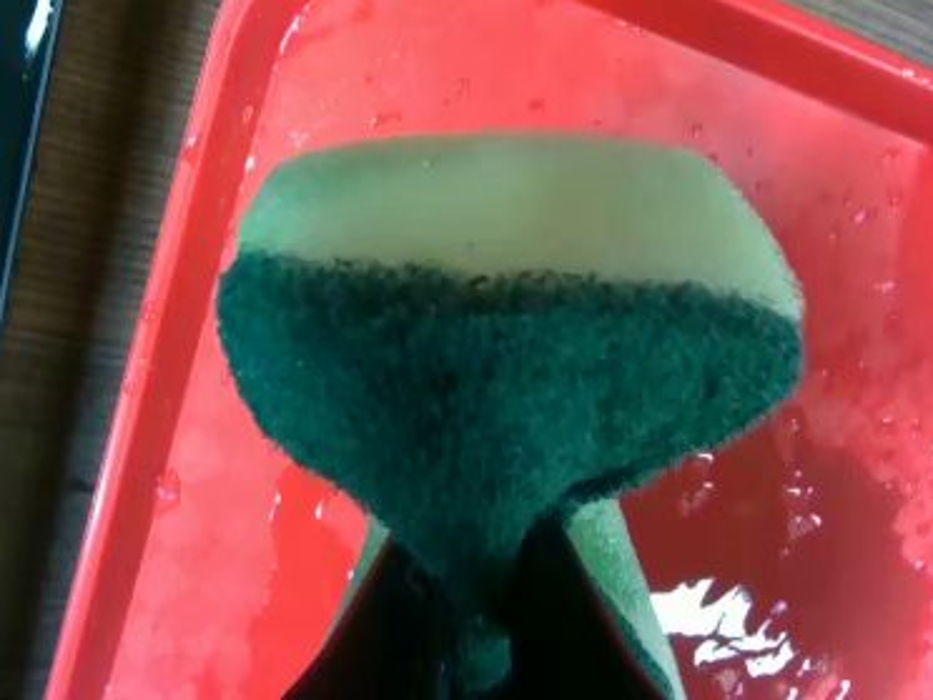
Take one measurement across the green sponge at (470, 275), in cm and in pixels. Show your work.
True size ≈ 4.1 cm
Edges: (359, 146), (643, 478)
Size in the image = sqrt((643 - 359)^2 + (478 - 146)^2) = 437 px
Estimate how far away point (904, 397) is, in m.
0.252
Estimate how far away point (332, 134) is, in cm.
18.1
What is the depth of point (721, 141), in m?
0.209
